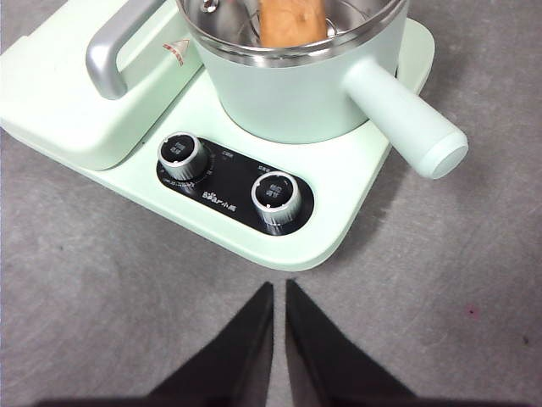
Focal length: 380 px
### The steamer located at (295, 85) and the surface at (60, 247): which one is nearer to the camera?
steamer located at (295, 85)

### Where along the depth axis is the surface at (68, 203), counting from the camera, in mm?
380

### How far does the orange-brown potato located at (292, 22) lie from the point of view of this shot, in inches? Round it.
10

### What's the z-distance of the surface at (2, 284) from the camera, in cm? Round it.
35

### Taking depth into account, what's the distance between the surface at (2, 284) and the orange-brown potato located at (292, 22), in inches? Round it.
13

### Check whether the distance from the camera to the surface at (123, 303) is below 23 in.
yes

